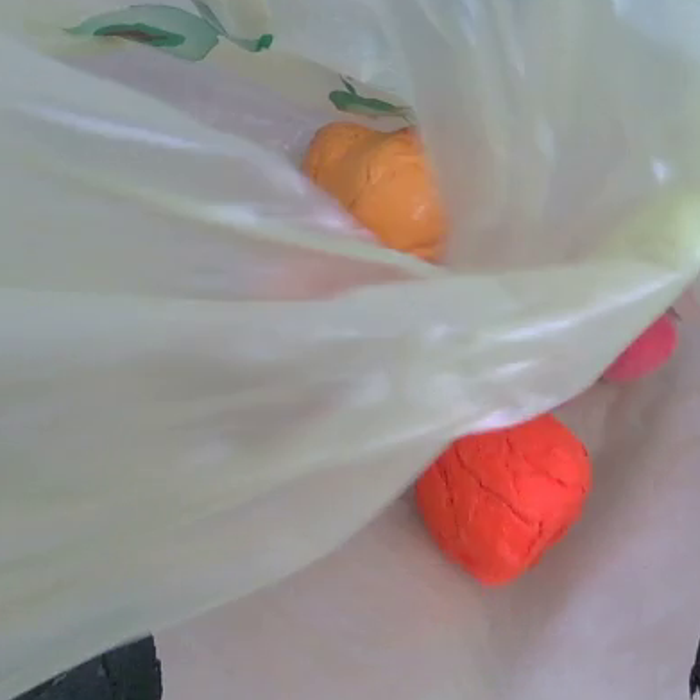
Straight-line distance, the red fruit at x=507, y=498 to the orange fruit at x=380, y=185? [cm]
12.1 centimetres.
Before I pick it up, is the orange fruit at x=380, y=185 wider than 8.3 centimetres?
Nope.
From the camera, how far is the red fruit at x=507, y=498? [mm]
222 millimetres.
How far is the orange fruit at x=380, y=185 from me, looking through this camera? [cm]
25.2 centimetres.
